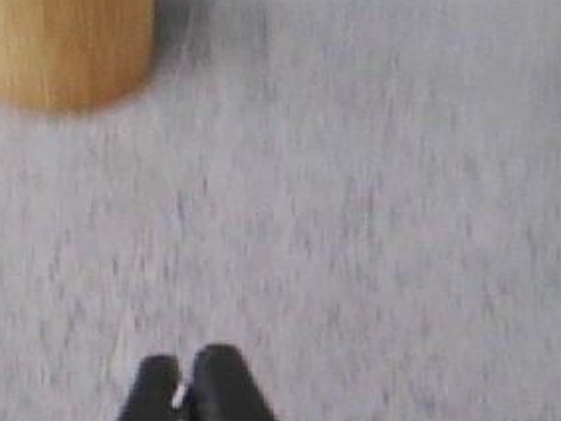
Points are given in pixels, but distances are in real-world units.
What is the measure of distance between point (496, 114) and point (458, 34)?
0.060m

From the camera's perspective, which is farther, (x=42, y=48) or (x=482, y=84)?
(x=482, y=84)

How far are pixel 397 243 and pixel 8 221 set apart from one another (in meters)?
0.141

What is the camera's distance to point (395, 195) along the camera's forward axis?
37.9 centimetres

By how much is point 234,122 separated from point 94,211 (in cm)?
7.7

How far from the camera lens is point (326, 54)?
17.43 inches

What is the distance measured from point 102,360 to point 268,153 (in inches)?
4.65

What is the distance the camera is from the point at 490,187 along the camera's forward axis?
38.6 centimetres

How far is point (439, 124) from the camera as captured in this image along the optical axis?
41.2 centimetres

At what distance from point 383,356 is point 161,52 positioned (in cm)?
18.2

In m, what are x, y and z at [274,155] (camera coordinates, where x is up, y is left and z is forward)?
(0.022, 0.002, 0.388)

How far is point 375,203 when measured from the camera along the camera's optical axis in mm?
374

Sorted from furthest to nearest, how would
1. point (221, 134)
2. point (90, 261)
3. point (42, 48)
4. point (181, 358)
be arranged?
point (221, 134), point (42, 48), point (90, 261), point (181, 358)

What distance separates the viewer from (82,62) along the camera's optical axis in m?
0.377

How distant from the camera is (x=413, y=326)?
33.2 cm

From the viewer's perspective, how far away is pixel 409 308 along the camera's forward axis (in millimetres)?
338

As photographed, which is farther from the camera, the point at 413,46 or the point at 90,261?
the point at 413,46

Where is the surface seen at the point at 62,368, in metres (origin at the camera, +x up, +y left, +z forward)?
(-0.050, 0.069, 0.306)

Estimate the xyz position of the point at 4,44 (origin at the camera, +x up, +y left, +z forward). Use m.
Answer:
(0.063, 0.105, 0.363)

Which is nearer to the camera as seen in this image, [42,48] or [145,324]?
[145,324]

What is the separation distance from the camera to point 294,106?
0.413 m

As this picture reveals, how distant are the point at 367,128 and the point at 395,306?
96 mm

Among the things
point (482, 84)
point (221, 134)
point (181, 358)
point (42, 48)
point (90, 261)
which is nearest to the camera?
point (181, 358)
